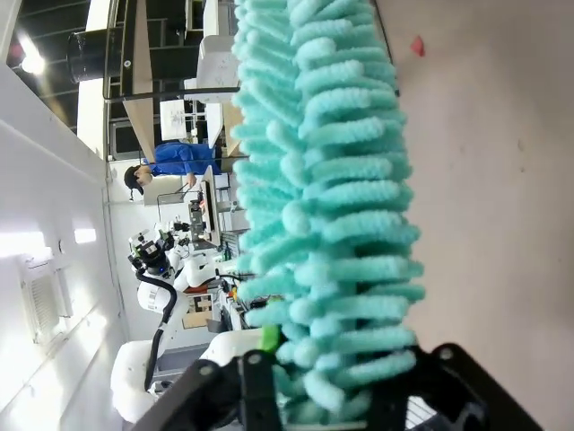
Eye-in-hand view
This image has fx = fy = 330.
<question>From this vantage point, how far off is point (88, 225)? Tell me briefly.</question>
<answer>Roughly 3.94 m.</answer>
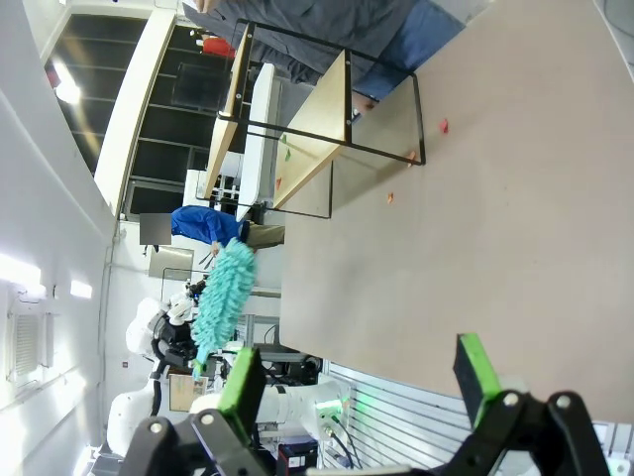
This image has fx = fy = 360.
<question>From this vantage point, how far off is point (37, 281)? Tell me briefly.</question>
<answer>Roughly 2.47 m.</answer>
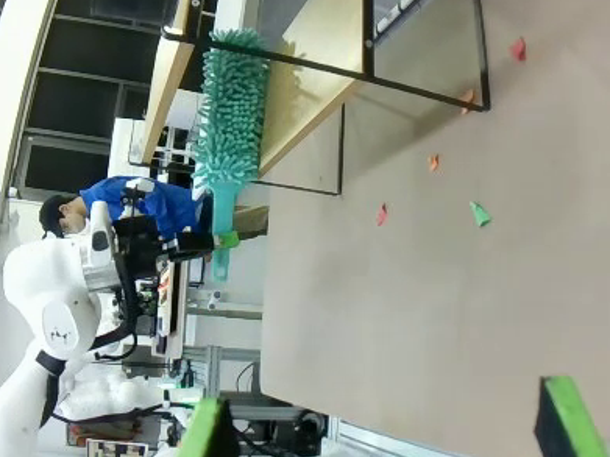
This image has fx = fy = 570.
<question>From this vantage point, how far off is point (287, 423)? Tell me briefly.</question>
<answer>Roughly 2.22 m.</answer>
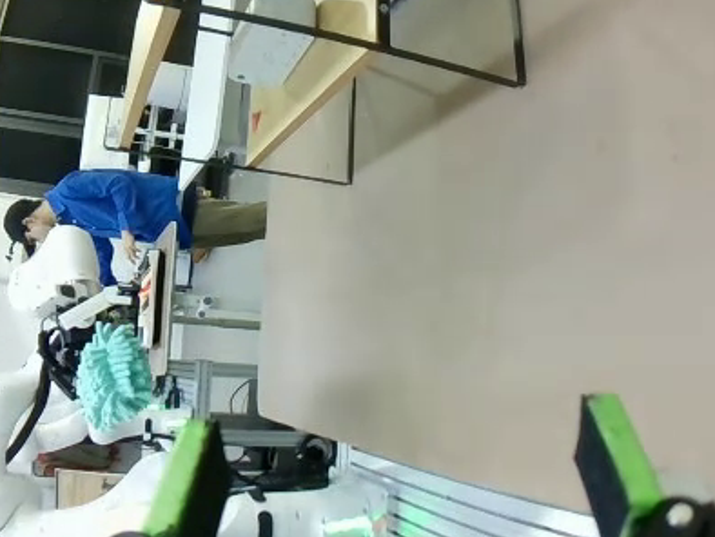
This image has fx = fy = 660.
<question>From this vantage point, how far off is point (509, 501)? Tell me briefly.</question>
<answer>Roughly 0.74 m.</answer>
